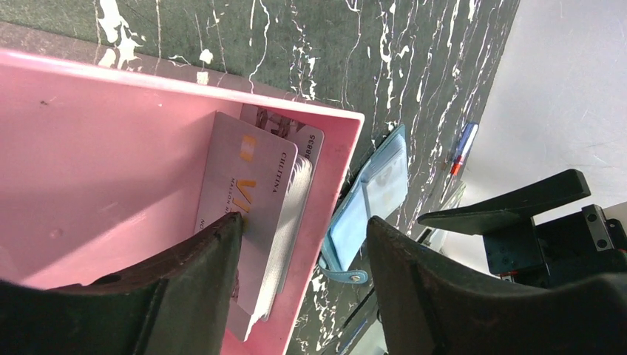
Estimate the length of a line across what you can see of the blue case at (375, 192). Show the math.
Real size ≈ 17.6 cm
Edge pixels: (335, 280), (405, 128)
Size in the image = √((405 − 335)² + (280 − 128)²) = 167 px
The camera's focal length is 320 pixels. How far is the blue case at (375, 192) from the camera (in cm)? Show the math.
Distance from the camera = focal length × real size ÷ size in the image = 320 × 17.6 ÷ 167 = 33.7 cm
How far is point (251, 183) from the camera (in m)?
0.144
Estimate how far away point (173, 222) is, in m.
0.162
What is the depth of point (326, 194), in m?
0.143
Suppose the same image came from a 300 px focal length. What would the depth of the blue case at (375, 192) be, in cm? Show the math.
Distance from the camera = focal length × real size ÷ size in the image = 300 × 17.6 ÷ 167 = 31.6 cm
